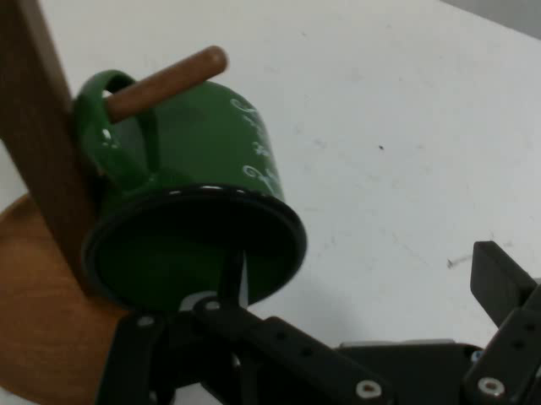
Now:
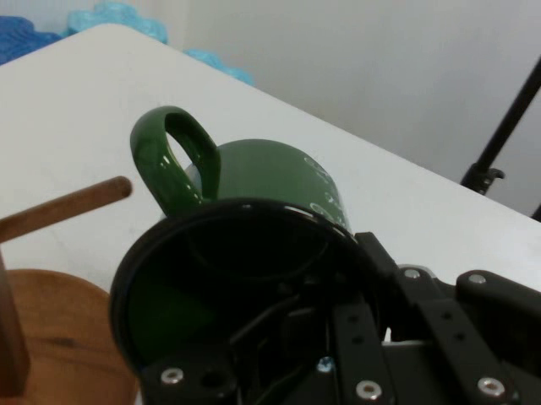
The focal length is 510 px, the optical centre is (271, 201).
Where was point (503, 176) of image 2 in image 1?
out of view
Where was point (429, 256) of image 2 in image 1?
[527, 129]
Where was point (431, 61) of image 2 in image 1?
out of view
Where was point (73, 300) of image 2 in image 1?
hidden
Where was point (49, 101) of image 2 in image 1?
out of view
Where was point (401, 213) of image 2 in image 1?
[492, 84]
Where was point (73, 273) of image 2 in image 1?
hidden
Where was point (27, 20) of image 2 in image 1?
out of view
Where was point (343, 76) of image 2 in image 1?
out of view
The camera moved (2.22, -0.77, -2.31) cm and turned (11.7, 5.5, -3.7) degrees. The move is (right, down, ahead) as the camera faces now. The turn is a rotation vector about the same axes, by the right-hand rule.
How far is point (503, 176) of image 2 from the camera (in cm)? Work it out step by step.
In image 1: out of view, so can't triangulate
Estimated depth ≈ 73.8 cm
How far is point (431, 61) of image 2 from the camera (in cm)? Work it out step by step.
In image 1: out of view, so can't triangulate
Estimated depth ≈ 91.6 cm
